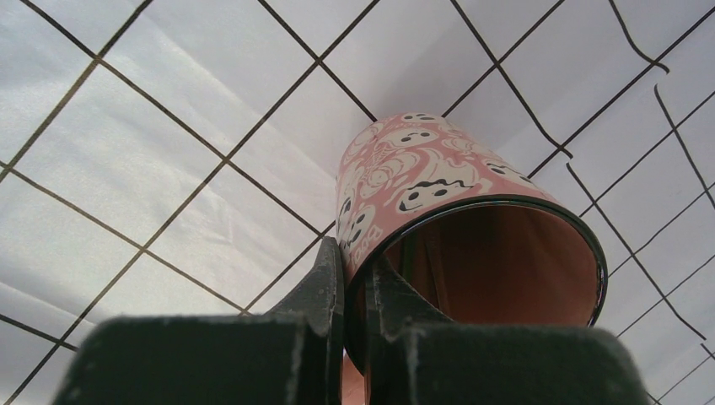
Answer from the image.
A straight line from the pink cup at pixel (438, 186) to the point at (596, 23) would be 220 millimeters long.
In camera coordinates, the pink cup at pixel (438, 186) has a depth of 109 millimeters.
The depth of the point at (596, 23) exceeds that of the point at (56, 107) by 44 millimeters.
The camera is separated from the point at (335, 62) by 217 millimeters.
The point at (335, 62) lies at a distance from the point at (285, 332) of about 209 millimeters.
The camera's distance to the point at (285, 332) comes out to 32 millimeters.
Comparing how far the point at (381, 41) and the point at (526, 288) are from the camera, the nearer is the point at (526, 288).
